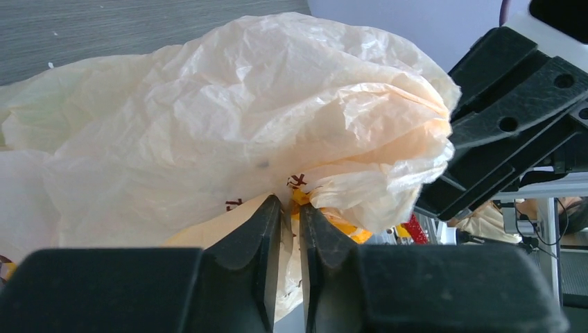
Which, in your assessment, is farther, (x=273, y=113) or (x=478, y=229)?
(x=478, y=229)

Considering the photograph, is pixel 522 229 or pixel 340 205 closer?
pixel 340 205

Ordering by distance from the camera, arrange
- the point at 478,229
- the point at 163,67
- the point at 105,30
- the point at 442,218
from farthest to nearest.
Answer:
the point at 478,229, the point at 105,30, the point at 442,218, the point at 163,67

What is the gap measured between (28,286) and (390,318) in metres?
0.038

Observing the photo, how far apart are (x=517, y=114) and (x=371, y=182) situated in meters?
0.090

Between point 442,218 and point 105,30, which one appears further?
point 105,30

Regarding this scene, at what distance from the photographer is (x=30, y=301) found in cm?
3.1

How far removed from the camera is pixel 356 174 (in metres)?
0.113

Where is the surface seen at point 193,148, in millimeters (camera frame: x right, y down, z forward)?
(-39, -7, 115)

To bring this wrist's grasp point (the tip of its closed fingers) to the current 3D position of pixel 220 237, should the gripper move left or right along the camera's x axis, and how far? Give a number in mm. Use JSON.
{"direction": "left", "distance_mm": 24}

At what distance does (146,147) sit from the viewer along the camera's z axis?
118 millimetres

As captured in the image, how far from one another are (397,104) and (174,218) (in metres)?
0.103

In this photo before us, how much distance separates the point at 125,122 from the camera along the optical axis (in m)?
0.126

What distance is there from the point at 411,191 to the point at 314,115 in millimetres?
48

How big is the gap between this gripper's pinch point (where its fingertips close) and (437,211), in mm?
93

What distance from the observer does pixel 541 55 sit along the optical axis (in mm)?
154

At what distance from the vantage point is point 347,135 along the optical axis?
116 mm

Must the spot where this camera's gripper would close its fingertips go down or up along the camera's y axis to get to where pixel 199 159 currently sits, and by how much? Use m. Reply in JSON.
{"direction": "up", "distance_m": 0.021}

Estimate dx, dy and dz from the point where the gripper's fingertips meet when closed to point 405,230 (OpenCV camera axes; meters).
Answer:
(0.349, 0.178, 0.778)

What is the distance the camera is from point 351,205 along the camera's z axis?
0.116 meters

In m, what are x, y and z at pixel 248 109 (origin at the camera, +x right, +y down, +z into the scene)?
(-0.018, -0.022, 0.118)

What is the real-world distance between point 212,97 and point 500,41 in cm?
15.3

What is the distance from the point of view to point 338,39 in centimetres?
13.2

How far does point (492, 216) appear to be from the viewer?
1.128m

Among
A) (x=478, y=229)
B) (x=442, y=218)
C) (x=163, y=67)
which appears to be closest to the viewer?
(x=163, y=67)

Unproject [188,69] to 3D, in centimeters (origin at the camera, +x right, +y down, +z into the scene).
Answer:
(-4.6, -4.3, 13.0)

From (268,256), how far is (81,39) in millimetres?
298
